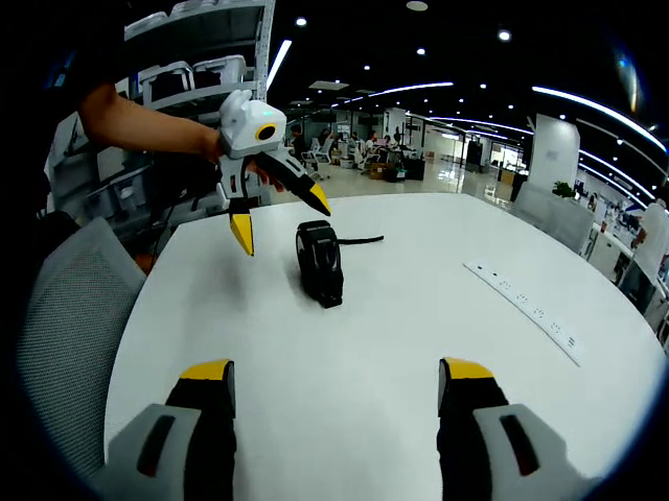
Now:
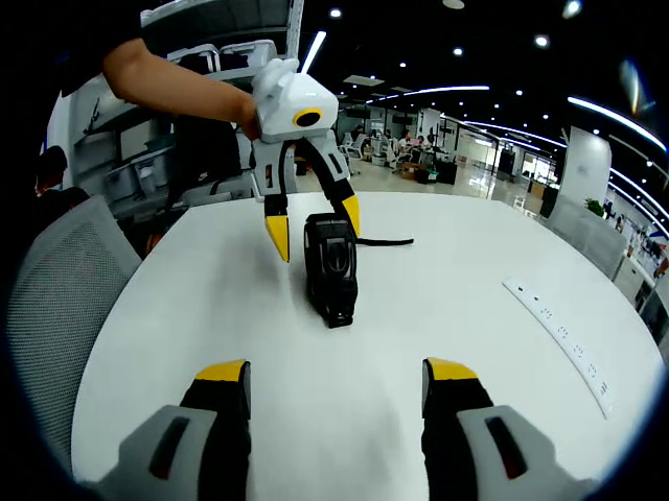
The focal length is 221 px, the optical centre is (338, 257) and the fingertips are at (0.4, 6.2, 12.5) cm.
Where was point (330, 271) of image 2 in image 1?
[323, 264]
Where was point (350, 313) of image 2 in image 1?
[340, 294]
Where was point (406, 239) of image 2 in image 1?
[377, 236]
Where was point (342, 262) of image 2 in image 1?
[330, 256]
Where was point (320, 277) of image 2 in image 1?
[314, 270]
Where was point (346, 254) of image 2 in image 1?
[332, 250]
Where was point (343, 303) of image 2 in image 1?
[334, 286]
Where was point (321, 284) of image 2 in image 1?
[314, 276]
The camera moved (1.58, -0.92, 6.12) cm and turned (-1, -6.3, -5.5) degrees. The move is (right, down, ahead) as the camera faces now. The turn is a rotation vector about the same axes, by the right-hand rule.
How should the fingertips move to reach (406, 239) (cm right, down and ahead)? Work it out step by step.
Same point in image 1: (377, 236)
Lens distortion: small
Corrected for the turn = (377, 236) rotated by (1, 6.3, 5.5) degrees = (405, 237)
Shift in y = 237 - 239 = -2 px, too small to triangulate
Estimated depth ≈ 35.5 cm
Right of the camera ≈ 11.3 cm
Down from the camera ≈ -3.0 cm
From the fingertips = (right, down, depth) - fingertips = (11.3, -3.0, 35.5) - (0.4, 6.2, 12.5) = (10.9, -9.2, 23.0) cm
Is that point where the fingertips would close? no
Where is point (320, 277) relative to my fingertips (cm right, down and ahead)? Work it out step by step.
Same point in image 1: (314, 270)
Lens distortion: small
Corrected for the turn = (314, 270) rotated by (1, 6.3, 5.5) degrees = (337, 265)
Shift in x = 337 - 320 = 17 px
Pixels from centre = 337 - 338 = -1 px
Depth = (focal length × move right - pixels from centre × move ahead) / shift = (221 × 1.58 - (-1) × 6.12) / 17 = (349.18 - (-6.12)) / 17 = 355.3 / 17 = 20.9 cm
Right of the camera = (x - centre x) × depth / focal length = (320 - 338) × 20.9 / 221 = -1.7 cm
Down from the camera = (y - centre y) × depth / focal length = (277 - 257) × 20.9 / 221 = 1.9 cm
From the fingertips = (right, down, depth) - fingertips = (-1.7, 1.9, 20.9) - (0.4, 6.2, 12.5) = (-2.1, -4.3, 8.4) cm
Is that point where the fingertips would close? no
